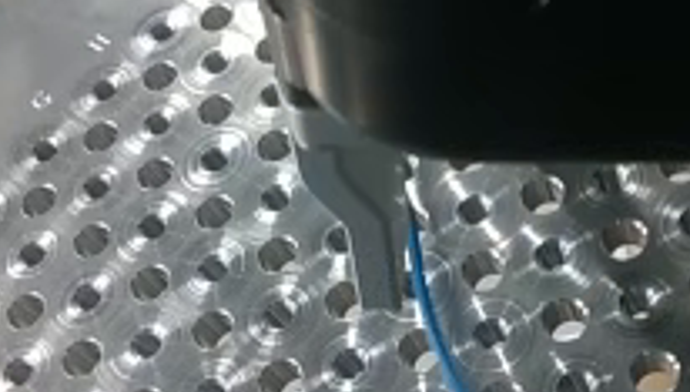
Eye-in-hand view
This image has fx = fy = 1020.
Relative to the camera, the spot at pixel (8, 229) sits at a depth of 245 millimeters.
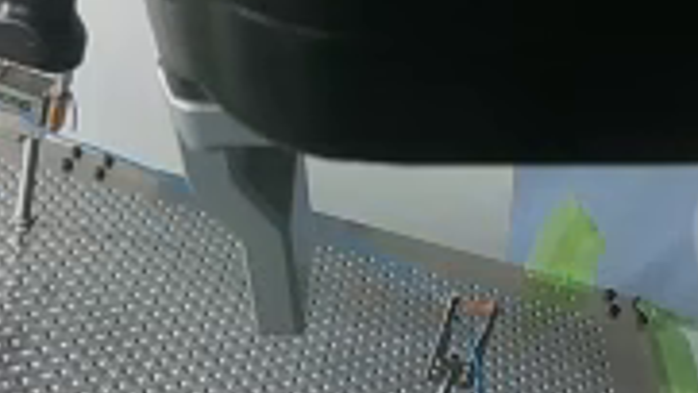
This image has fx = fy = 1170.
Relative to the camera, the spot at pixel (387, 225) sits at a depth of 1590 millimeters.
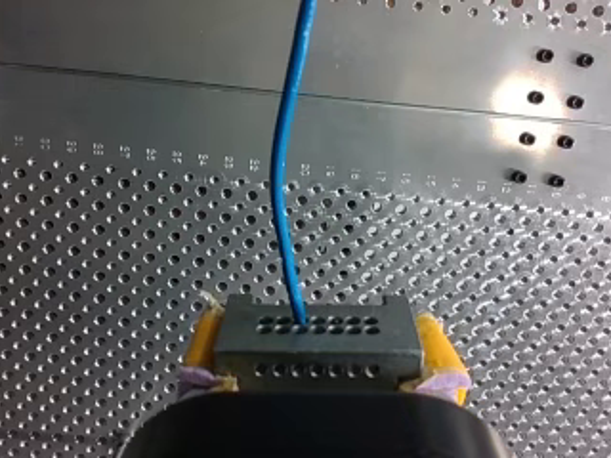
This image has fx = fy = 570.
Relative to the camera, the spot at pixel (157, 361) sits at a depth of 498 millimeters.
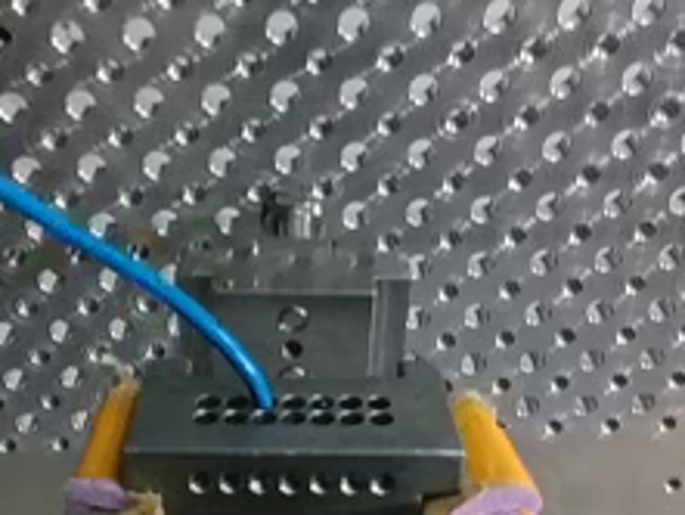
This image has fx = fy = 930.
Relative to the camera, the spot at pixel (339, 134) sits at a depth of 272 millimeters.
